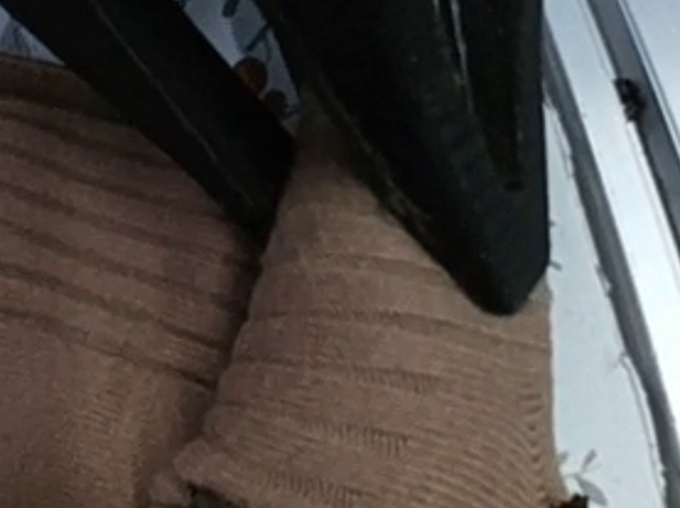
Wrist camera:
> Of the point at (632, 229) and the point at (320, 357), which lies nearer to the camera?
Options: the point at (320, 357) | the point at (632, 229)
the point at (320, 357)
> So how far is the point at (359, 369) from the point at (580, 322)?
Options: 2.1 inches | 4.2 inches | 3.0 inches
2.1 inches
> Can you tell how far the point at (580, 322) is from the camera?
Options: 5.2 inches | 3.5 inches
5.2 inches
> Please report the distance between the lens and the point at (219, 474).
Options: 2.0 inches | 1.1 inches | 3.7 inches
3.7 inches
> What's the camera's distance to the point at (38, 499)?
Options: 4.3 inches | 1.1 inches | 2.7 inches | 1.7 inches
4.3 inches
